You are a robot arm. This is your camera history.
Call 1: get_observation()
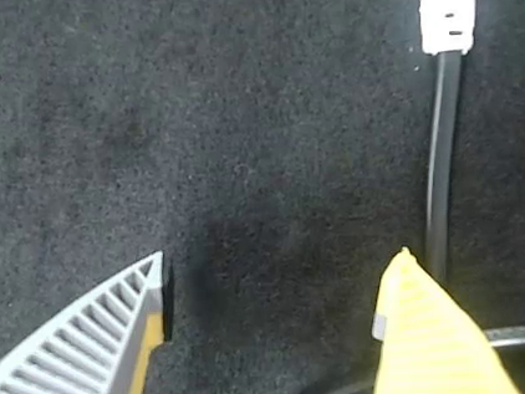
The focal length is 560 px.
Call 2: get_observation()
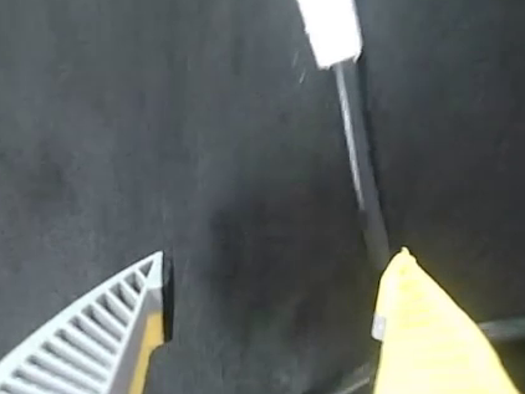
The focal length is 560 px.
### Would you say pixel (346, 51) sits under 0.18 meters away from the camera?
Yes.

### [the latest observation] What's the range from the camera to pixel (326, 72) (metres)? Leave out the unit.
0.136

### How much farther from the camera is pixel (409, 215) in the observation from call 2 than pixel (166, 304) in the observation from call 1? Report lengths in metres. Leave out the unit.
0.026

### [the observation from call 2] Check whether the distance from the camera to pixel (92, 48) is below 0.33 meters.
Yes.

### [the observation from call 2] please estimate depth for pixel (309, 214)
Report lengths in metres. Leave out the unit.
0.140

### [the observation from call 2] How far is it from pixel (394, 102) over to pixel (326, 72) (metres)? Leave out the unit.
0.017

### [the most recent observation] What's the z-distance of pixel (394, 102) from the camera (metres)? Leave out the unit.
0.136

